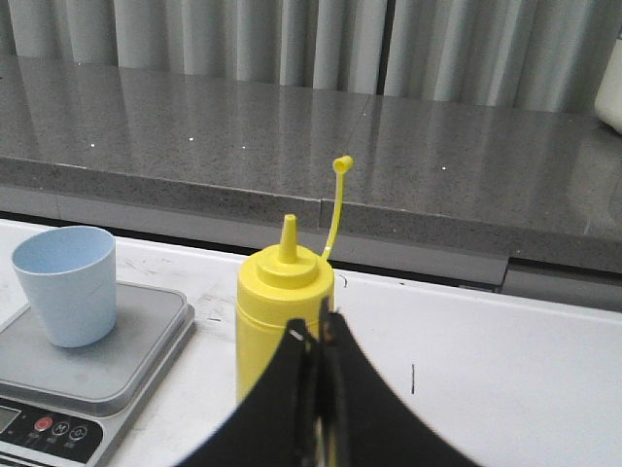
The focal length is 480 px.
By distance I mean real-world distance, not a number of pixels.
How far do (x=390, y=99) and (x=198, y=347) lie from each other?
0.761 metres

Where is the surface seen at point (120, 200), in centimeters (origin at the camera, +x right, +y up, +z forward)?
(-24.4, 2.8, 62.3)

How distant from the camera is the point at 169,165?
63.2cm

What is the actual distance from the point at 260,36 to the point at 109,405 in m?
0.928

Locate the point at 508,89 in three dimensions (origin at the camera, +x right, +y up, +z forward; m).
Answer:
(0.429, 0.285, 1.032)

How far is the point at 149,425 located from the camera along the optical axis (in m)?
0.386

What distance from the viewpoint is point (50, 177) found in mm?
629

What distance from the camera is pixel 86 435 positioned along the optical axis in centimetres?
35.4

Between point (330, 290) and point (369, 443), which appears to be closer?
point (369, 443)

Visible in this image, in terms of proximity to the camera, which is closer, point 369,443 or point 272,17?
point 369,443

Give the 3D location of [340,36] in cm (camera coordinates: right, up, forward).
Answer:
(7.2, 41.0, 106.3)

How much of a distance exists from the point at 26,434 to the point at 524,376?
427 mm

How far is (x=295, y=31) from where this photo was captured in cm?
107.5

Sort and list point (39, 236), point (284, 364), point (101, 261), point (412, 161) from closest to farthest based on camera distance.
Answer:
point (284, 364) < point (101, 261) < point (39, 236) < point (412, 161)

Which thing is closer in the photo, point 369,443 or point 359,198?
point 369,443

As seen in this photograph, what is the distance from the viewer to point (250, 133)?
2.545 ft

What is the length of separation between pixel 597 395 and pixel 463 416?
5.43 inches

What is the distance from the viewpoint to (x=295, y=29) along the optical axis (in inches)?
42.22

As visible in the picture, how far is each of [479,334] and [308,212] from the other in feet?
0.759

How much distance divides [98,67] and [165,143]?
1.963 feet

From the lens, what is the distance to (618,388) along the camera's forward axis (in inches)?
17.92

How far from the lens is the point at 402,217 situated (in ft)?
1.817

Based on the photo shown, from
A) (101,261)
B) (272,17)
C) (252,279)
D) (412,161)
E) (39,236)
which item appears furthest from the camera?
(272,17)
